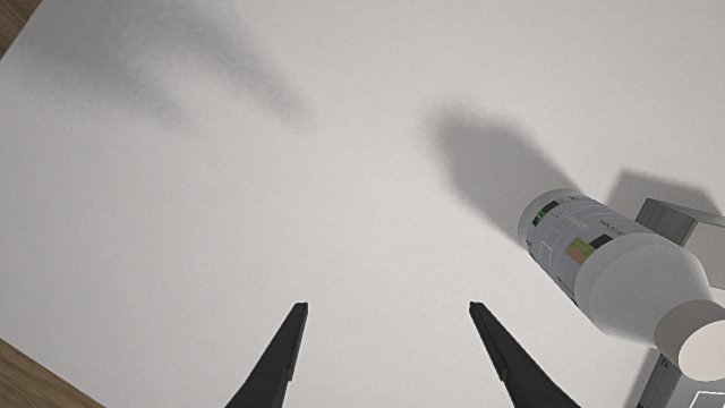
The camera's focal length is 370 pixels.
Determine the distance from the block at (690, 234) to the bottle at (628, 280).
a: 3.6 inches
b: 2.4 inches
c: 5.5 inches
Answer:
a
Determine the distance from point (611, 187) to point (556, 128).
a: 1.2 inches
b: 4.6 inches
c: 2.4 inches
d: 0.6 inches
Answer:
c
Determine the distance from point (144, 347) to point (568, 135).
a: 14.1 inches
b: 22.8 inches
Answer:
a
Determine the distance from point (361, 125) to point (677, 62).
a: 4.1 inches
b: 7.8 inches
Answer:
b
